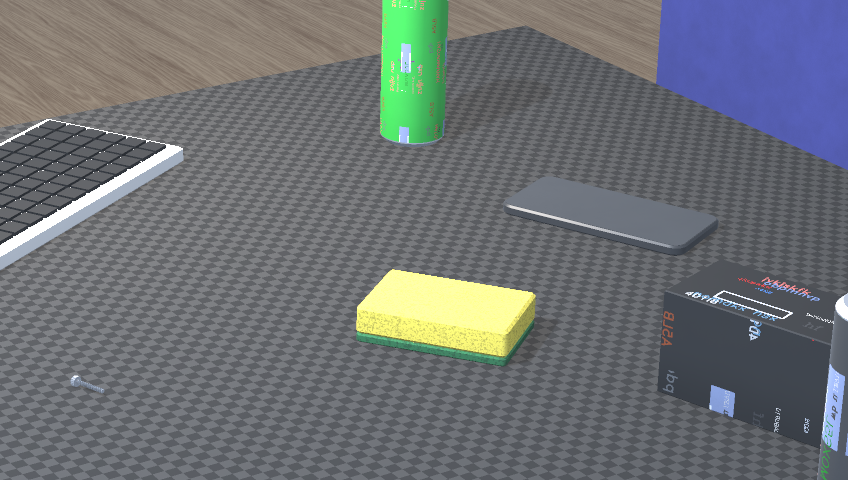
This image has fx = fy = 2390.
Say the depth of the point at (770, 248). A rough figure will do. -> Somewhere near 1.8 m.
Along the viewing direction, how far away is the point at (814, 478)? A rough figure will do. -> Its depth is about 1.5 m.
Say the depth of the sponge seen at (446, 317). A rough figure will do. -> Maybe 1.6 m.
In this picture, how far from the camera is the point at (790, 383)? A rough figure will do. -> Maybe 1.5 m.
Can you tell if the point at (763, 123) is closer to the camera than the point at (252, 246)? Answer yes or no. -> No.
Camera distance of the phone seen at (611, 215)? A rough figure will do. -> 1.8 m or so.
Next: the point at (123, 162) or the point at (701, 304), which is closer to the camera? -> The point at (701, 304), by the look of it.
